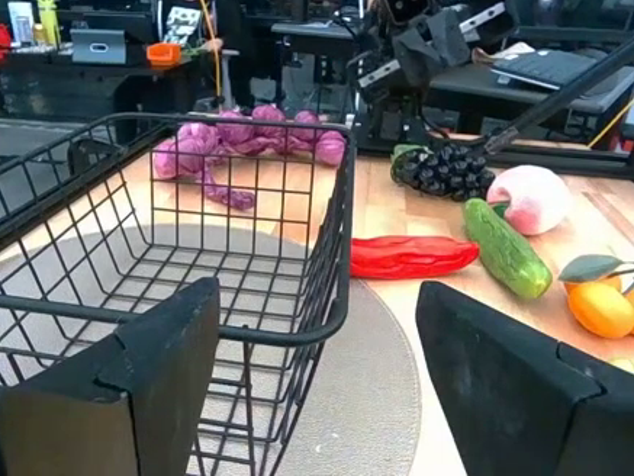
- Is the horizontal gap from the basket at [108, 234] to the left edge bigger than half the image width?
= no
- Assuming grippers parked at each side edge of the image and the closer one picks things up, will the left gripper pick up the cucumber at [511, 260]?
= no
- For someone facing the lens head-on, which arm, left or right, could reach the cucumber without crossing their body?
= left
